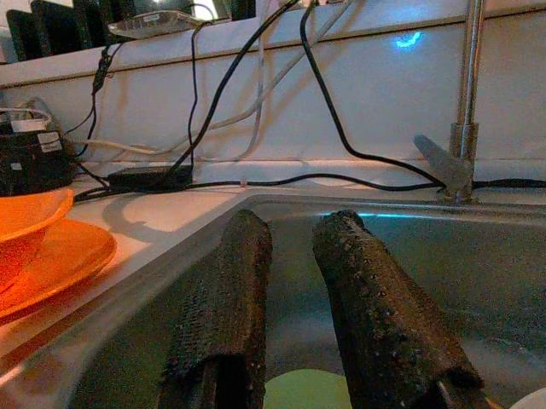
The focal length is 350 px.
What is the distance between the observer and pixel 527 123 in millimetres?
390

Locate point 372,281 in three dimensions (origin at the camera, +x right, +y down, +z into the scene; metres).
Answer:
(0.020, 0.016, 0.068)

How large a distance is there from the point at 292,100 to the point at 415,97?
0.160 metres

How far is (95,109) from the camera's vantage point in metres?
0.629

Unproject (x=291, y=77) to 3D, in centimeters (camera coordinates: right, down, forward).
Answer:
(2.5, -16.7, 46.3)

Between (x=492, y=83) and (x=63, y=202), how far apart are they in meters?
0.467

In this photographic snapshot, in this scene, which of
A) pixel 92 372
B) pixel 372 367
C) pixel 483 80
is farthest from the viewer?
pixel 483 80

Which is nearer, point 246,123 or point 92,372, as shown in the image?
point 92,372

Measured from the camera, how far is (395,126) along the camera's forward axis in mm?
436

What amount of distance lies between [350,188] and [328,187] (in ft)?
0.098

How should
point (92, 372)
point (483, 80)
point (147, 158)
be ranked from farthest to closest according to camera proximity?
point (147, 158) → point (483, 80) → point (92, 372)

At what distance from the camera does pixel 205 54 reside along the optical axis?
49.8 centimetres

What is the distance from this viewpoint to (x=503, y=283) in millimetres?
359

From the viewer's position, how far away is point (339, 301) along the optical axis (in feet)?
0.251

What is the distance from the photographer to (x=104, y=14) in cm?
62.4

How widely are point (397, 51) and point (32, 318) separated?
1.474 ft

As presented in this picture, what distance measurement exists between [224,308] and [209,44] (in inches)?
19.58

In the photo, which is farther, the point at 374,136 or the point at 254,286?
the point at 374,136

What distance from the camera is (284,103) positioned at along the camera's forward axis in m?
0.481

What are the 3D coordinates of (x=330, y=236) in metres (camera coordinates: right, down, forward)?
(0.015, 0.009, 0.090)

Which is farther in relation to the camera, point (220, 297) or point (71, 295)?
point (71, 295)

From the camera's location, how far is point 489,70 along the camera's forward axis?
38.5 cm

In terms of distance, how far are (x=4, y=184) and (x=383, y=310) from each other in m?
0.729
